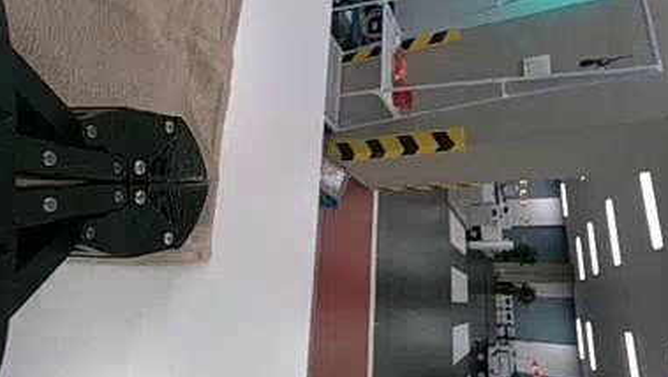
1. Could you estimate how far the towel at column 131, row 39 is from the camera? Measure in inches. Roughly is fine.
9
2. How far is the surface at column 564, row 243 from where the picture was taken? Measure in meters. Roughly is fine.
11.56
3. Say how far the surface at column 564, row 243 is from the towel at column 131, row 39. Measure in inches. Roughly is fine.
532
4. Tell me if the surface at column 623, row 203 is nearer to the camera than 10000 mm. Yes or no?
yes
